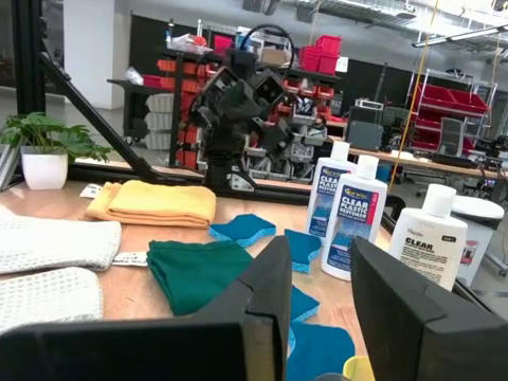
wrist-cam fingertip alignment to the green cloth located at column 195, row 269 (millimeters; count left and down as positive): +127, +176
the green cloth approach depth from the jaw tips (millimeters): 261
